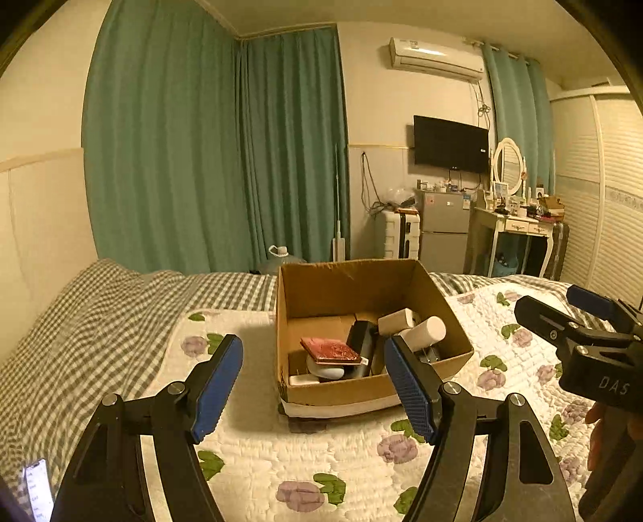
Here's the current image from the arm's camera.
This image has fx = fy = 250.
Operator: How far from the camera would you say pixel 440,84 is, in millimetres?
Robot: about 1449 millimetres
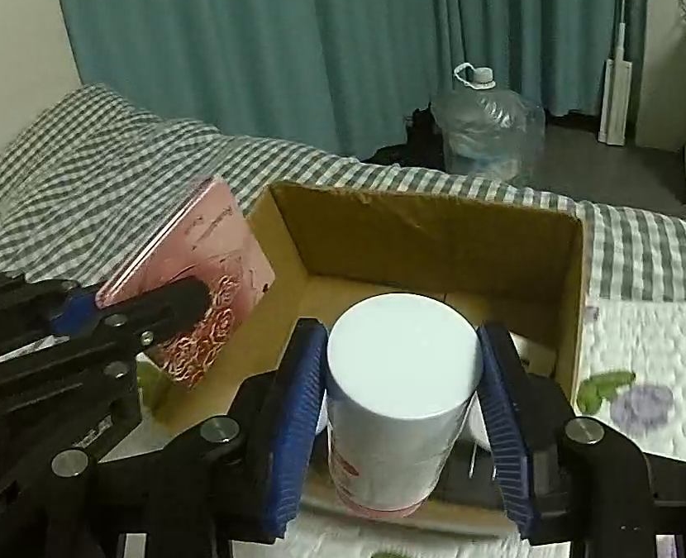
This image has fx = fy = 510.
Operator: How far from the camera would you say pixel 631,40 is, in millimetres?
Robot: about 1574 millimetres
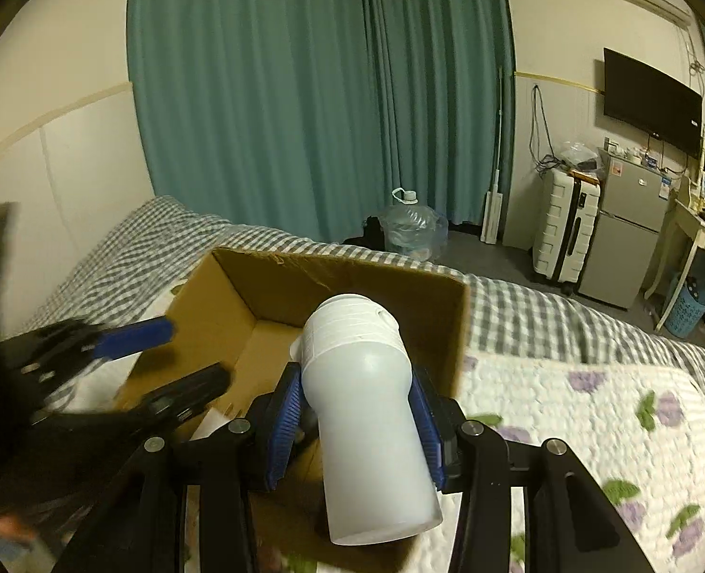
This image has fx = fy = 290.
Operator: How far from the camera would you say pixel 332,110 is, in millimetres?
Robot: about 1410 millimetres
